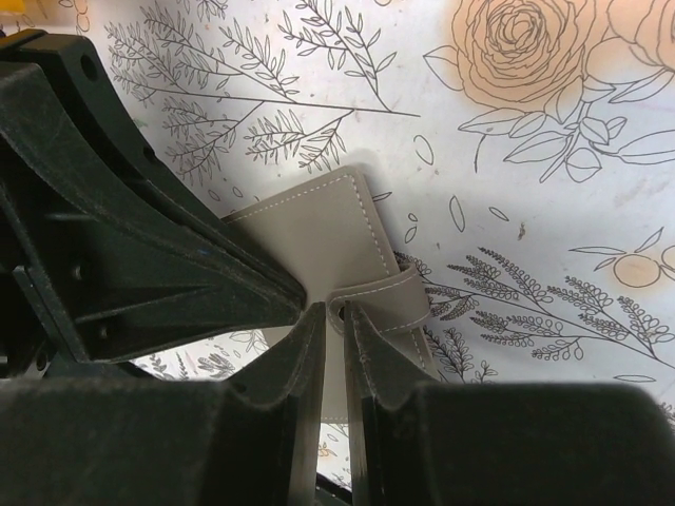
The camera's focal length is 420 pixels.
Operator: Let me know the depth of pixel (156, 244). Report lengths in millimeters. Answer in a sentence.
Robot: The estimated depth of pixel (156, 244) from the camera is 130 millimeters.
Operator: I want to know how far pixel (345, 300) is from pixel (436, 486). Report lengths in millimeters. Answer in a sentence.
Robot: Measured point to point, pixel (345, 300) and pixel (436, 486) are 122 millimeters apart.
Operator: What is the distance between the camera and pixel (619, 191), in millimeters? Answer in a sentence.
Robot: Looking through the camera, pixel (619, 191) is about 117 millimeters away.
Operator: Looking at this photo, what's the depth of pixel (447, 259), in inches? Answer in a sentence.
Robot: The range from the camera to pixel (447, 259) is 6.0 inches.
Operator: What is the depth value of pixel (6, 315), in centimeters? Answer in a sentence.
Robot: In camera coordinates, pixel (6, 315) has a depth of 13.4 centimeters.
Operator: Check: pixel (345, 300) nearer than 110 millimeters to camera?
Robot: nope
